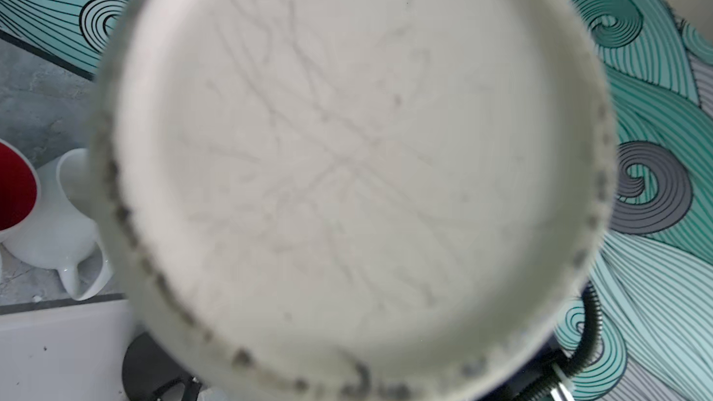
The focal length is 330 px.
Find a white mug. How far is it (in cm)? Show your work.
Pixel: (56, 239)
Endpoints: (39, 169), (63, 286)
Apparent size = sqrt((63 - 39)^2 + (286 - 169)^2) = 119 px
Actual size: about 11.3 cm
Depth = focal length * actual size / apparent size = 330 * 11.3 / 119 = 31.3 cm
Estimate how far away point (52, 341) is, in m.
0.30
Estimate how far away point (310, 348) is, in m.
0.06
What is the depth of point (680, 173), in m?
0.60
